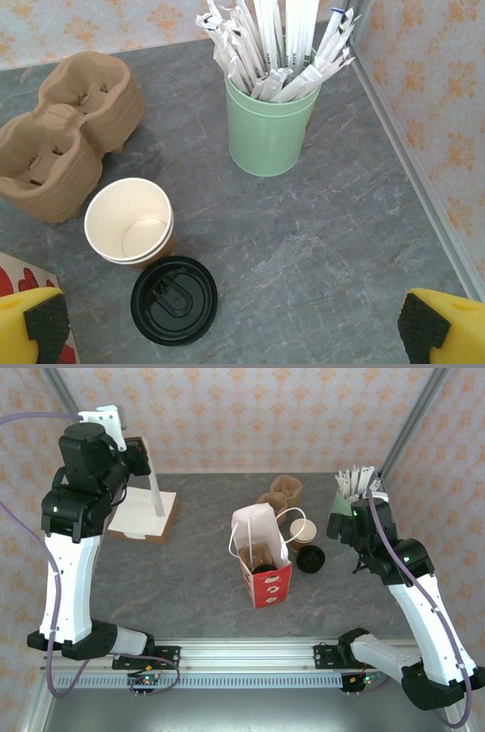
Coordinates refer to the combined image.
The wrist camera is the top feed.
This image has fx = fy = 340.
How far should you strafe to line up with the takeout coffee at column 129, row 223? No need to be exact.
left 5 inches
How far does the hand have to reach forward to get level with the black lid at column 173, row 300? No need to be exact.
8 inches
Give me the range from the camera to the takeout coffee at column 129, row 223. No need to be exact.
16 inches
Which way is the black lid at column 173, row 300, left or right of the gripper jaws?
left
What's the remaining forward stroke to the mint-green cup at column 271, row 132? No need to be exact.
12 inches
